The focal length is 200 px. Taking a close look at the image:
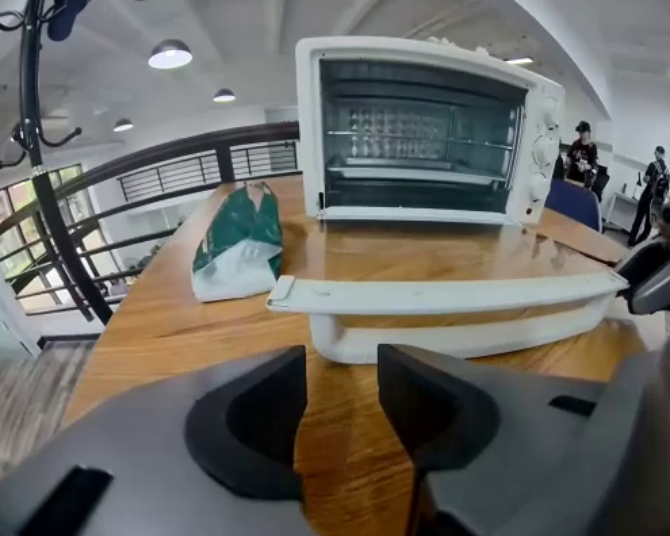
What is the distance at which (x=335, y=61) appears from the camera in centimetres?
17.6

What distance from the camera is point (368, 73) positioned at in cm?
20.2

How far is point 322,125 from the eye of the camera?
225 mm

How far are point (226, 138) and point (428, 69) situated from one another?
829 millimetres

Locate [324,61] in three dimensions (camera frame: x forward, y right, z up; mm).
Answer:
(177, -16, 251)

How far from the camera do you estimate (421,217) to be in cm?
26.9

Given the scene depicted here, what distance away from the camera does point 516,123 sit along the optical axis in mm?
203

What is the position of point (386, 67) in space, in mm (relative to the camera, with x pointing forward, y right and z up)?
(184, 64, 256)

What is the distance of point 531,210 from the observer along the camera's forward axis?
0.256 meters

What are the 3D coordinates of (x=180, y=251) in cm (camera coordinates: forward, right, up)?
(29.4, -25.6, 2.3)

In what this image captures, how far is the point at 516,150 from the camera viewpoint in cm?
22.3

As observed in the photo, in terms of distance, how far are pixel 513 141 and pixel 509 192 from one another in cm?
8.6

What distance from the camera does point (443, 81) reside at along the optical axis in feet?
0.653

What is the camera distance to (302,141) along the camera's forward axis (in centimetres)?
23.2
